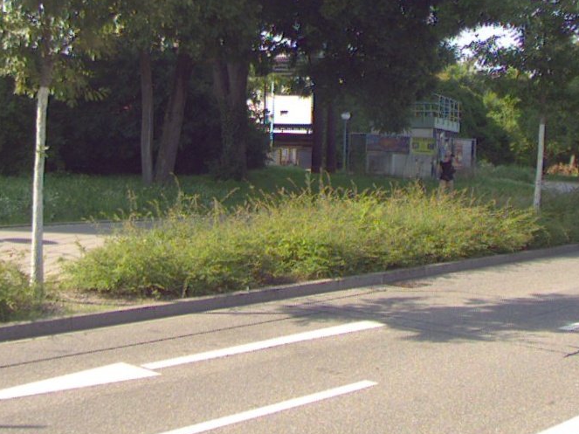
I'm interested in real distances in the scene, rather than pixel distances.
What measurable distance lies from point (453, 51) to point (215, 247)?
18815 mm

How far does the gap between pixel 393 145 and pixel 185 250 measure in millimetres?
24184

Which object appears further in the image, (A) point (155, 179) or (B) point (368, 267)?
(A) point (155, 179)

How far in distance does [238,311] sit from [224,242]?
4.20ft

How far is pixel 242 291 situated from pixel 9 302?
2.73 meters

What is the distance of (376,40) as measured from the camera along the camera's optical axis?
2213 centimetres

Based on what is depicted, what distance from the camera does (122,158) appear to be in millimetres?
32820

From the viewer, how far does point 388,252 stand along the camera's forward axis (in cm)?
1198

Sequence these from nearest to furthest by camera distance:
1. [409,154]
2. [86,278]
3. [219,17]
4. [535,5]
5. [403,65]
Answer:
1. [86,278]
2. [535,5]
3. [219,17]
4. [403,65]
5. [409,154]

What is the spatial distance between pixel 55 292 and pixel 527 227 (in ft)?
29.7

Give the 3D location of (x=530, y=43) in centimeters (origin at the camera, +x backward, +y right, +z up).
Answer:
(-1629, 437, 308)

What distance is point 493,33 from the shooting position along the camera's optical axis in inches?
694

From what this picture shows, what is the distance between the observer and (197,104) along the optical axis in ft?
103

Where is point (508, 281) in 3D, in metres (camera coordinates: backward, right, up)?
(-11.70, 2.81, -0.80)

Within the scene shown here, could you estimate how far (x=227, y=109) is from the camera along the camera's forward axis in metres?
27.9

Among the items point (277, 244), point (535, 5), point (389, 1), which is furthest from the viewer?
point (389, 1)

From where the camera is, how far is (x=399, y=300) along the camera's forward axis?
9.89 meters

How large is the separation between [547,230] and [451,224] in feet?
9.40

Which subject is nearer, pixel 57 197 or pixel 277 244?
pixel 277 244

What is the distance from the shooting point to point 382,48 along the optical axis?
21726mm

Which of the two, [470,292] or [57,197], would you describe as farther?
[57,197]

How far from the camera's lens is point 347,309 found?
9.26 metres

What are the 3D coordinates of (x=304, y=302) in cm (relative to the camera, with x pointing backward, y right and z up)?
(-962, 14, -90)
